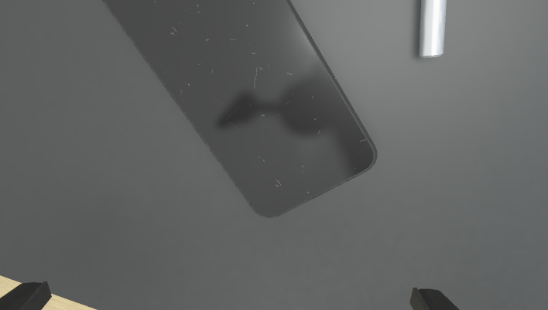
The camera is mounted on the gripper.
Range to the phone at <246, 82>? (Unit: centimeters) 16cm
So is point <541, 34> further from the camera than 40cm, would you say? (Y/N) N
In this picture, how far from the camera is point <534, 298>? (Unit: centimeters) 19cm
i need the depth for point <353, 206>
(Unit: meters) 0.18m
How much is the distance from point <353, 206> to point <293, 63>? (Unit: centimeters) 8cm
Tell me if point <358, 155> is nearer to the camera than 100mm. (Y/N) N
